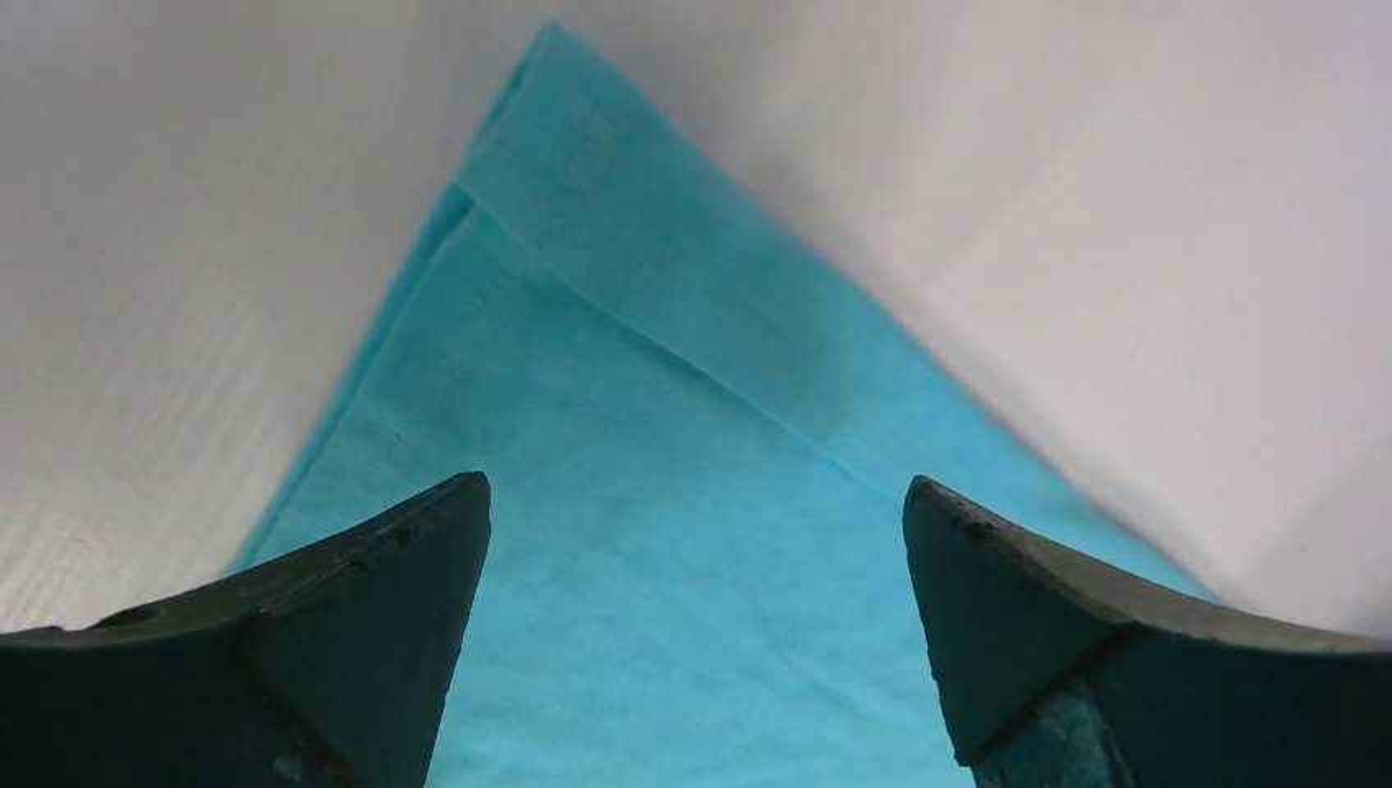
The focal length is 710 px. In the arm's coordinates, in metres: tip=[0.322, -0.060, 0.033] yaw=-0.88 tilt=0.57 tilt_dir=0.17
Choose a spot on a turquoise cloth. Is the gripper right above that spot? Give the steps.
Turquoise cloth: at (626, 353)
Going straight down, the gripper lands at: (658, 440)
Gap right in the image ≈ -0.007 m
Gap up in the image ≈ 0.023 m
Image right, in the arm's axes = (cos(yaw), sin(yaw)) = (cos(-0.88), sin(-0.88)) = (0.637, -0.771)
Image up, in the arm's axes = (-sin(yaw), cos(yaw)) = (0.771, 0.637)
Move = gap right × image right + gap up × image up = -0.007 × (0.637, -0.771) + 0.023 × (0.771, 0.637) = (0.013, 0.020) m
New position = tip + move = (0.322, -0.060) + (0.013, 0.020) = (0.335, -0.040) m
Distance to move = √(0.013² + 0.020²) = 0.024 m
Lined up (within 0.02 m)? 0.024 ≥ 0.02, so no
